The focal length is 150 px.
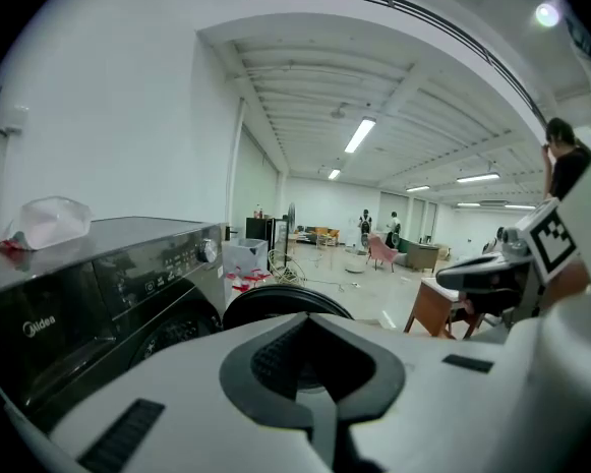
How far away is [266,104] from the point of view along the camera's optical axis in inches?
82.45

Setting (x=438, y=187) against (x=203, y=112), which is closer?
(x=203, y=112)

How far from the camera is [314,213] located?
588.1cm

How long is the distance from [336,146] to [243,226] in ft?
9.522

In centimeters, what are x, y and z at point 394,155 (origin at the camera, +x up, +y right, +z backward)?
(206.7, 244.3, -313.9)

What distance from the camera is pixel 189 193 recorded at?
1.227 m

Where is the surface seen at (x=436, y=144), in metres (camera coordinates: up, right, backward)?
(1.865, 2.791, -2.072)

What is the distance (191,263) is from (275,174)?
17.084 ft

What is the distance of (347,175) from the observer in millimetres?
5422

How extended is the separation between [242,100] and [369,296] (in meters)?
3.603

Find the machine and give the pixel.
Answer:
(94, 293)

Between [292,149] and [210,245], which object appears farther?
[292,149]

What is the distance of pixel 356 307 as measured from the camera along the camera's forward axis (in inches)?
78.57

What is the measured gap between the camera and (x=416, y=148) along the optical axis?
2491 mm

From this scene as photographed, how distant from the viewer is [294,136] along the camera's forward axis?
10.592 feet

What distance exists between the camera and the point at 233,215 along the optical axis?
241.4cm

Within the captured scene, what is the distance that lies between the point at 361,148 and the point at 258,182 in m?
2.571

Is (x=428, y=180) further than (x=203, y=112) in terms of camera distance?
Yes
